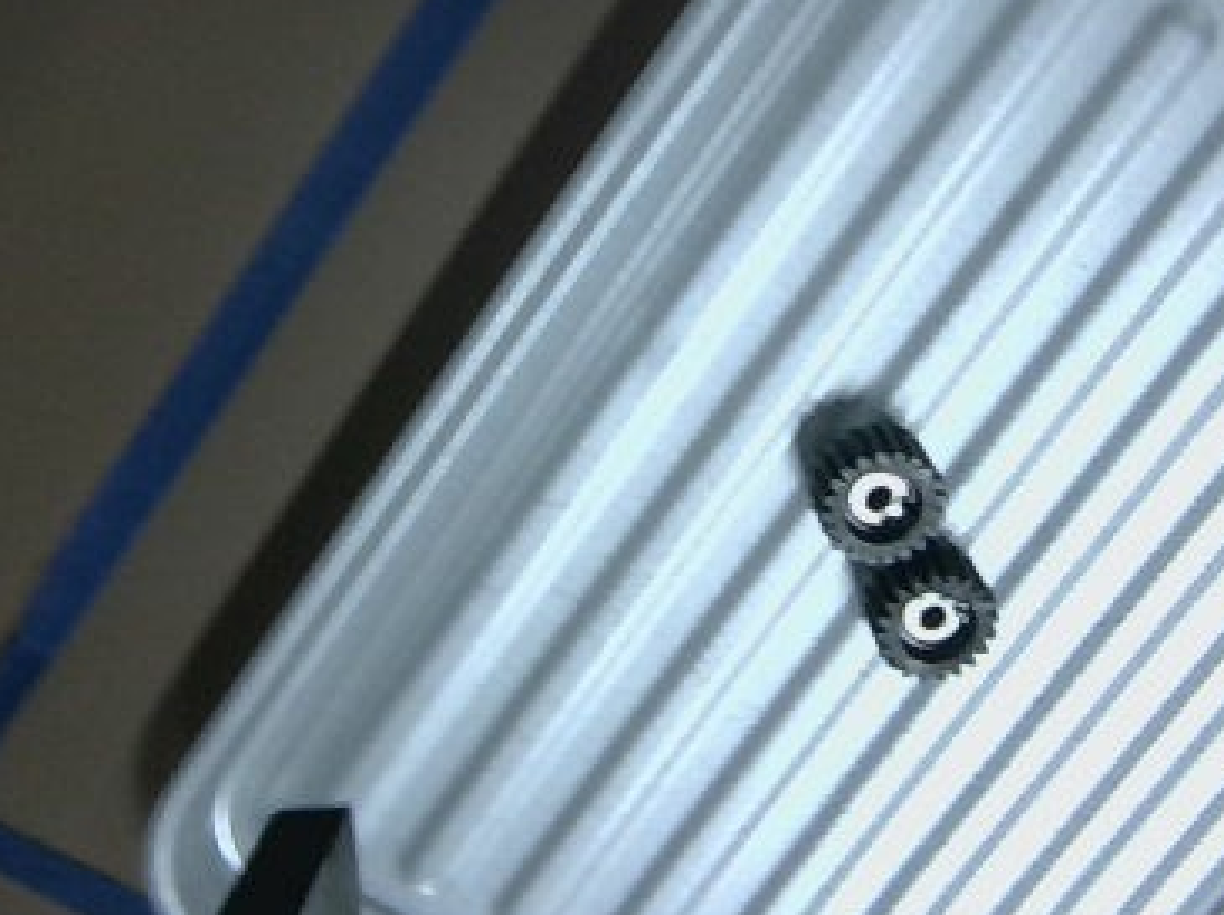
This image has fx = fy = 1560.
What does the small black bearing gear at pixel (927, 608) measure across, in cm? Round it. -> 2 centimetres
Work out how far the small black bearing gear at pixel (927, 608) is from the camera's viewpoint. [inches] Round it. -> 11 inches
